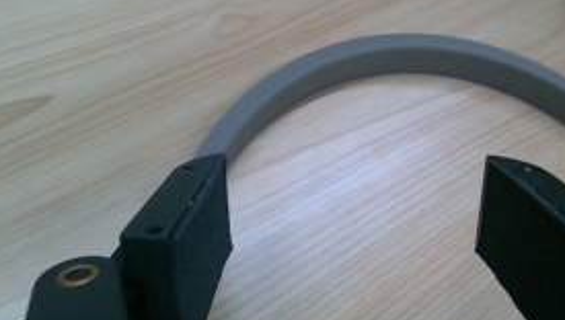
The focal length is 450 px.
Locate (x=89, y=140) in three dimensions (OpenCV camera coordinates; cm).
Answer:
(-6.3, -0.6, 14.9)

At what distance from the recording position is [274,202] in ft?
0.49

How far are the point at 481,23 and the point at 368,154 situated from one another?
0.340ft

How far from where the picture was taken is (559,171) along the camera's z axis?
17.4 cm

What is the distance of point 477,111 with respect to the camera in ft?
0.60

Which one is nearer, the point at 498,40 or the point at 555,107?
the point at 555,107

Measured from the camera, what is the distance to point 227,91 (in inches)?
6.58

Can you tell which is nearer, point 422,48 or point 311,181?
point 311,181

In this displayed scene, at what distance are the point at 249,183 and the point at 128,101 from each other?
2.04 inches

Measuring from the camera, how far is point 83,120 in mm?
153

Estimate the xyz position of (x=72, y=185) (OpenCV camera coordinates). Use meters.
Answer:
(-0.064, 0.008, 0.141)

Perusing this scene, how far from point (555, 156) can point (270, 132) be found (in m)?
0.12

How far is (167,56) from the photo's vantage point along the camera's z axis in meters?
0.17

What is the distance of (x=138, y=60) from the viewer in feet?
0.55

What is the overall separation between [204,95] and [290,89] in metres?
0.03

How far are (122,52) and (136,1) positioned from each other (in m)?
0.03

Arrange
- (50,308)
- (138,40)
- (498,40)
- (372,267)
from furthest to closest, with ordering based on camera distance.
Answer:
(498,40) → (138,40) → (372,267) → (50,308)

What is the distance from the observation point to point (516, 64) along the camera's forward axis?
0.598 ft

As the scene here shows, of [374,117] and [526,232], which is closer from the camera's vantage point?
[526,232]

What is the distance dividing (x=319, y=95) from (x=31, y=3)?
0.371 ft

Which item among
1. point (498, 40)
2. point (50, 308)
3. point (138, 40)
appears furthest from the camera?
point (498, 40)

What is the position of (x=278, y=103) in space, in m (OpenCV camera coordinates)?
(-0.001, -0.021, 0.165)

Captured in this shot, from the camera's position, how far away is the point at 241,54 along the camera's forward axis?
17.7cm
